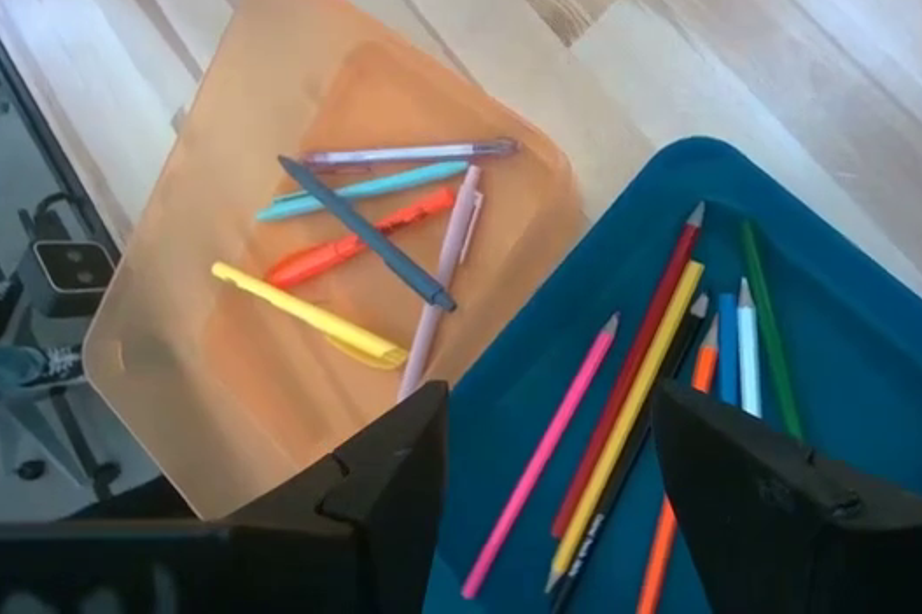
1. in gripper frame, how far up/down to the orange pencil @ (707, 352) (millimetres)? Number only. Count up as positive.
-50
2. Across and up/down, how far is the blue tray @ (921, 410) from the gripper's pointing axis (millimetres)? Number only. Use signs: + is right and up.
[157, -61]
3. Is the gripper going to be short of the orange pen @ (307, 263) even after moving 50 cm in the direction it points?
nope
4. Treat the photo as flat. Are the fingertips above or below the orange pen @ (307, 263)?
below
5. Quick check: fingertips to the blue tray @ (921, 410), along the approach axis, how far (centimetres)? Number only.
9.7
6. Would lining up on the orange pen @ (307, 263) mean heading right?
nope
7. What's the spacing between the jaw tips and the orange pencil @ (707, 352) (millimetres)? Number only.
158
